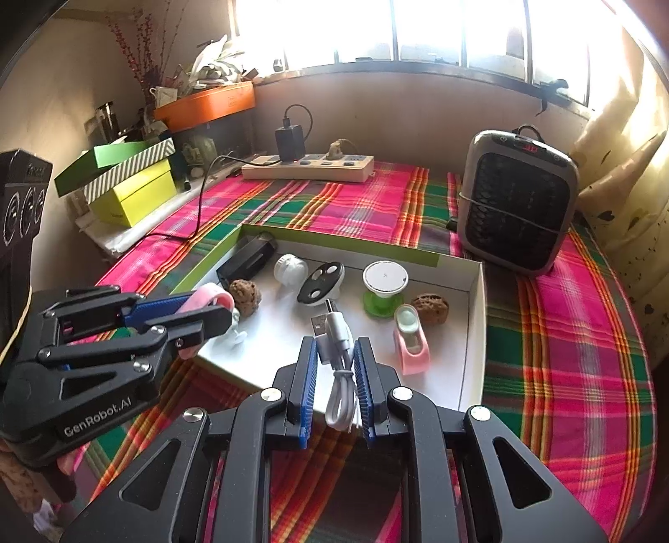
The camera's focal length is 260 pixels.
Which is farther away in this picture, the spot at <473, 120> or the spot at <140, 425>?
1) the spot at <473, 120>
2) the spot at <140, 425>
1

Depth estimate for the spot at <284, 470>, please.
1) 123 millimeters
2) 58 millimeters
1

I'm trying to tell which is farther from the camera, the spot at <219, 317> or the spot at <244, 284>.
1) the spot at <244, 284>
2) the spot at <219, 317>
1

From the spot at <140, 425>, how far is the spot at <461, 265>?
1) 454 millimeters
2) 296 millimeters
2

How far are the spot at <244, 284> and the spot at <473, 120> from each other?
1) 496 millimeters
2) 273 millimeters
1

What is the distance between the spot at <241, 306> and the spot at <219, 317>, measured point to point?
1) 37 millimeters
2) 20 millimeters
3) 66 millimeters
3

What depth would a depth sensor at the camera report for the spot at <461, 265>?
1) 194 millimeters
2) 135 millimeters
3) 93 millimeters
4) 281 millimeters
1

